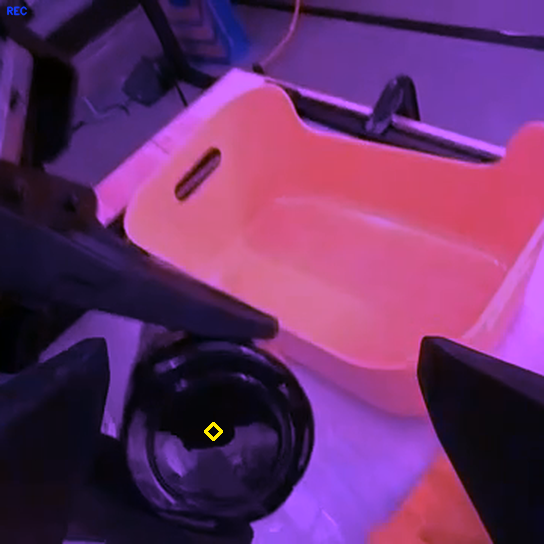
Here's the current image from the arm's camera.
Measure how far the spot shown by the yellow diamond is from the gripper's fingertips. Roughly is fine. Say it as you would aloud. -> Two centimetres.
